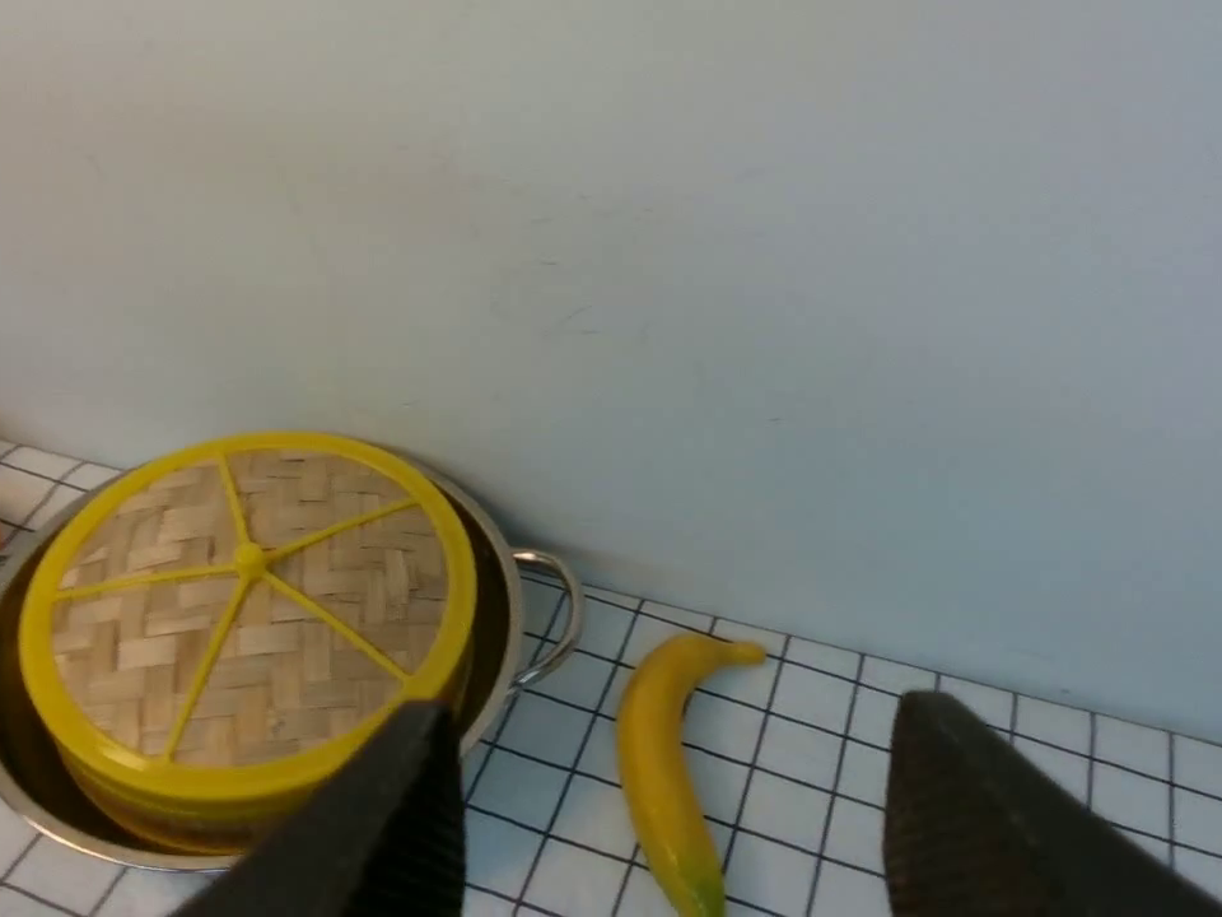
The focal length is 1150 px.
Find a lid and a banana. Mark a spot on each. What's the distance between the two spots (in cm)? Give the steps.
Lid: pixel (252, 596), depth ≈ 57.5 cm
Banana: pixel (666, 813), depth ≈ 60.2 cm
Gap in the image plane ≈ 23.6 cm
Depth gap = 60.2 - 57.5 = 2.7 cm
Straight-line distance = √(gap in the image plane² + depth gap²) = √(23.6² + 2.7²) = 23.8 cm
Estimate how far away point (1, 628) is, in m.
0.595
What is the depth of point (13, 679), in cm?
58.1
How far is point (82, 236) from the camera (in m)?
0.646
